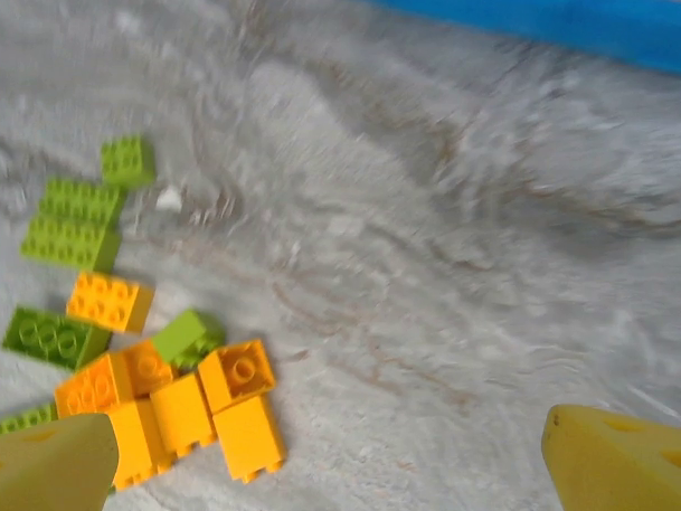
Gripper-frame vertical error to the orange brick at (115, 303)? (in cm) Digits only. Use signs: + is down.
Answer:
7.3
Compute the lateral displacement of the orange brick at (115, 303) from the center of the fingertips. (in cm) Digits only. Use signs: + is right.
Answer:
-13.8
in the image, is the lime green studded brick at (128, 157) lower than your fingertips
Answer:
no
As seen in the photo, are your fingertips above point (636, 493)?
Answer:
yes
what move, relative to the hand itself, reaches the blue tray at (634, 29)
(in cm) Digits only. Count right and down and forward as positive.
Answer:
(17.2, -8.7, 20.4)
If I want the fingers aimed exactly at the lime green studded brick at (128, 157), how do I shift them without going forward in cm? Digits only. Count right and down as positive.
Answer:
(-14.1, -0.9)
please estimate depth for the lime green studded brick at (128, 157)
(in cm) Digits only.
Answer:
31.2
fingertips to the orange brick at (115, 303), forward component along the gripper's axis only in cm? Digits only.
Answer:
17.9
